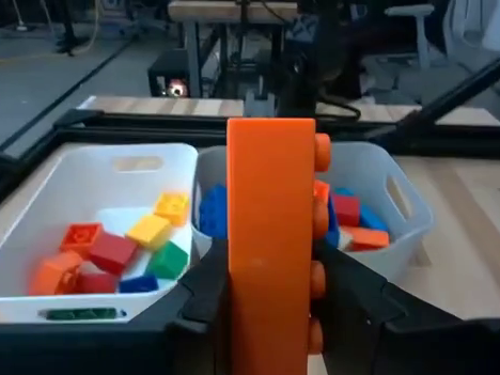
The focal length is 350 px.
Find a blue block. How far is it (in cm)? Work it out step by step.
Location: (142, 283)
Edges: (118, 287), (156, 282)
Size in pixels = sqrt((156 - 118)^2 + (287 - 282)^2) = 38 px
Physical size: about 3.1 cm
Distance = focal length * physical size / size in pixels = 350 * 3.1 / 38 = 28.6 cm
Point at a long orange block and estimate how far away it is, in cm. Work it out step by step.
Location: (270, 143)
Edges: (229, 251), (310, 251)
Size in pixels = 310 - 229 = 81 px
Physical size: about 1.9 cm
Distance = focal length * physical size / size in pixels = 350 * 1.9 / 81 = 8.2 cm
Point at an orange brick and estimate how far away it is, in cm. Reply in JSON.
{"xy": [370, 239], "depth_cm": 30.5}
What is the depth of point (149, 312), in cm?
6.2
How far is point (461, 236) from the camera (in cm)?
37.6
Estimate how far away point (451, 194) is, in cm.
43.9
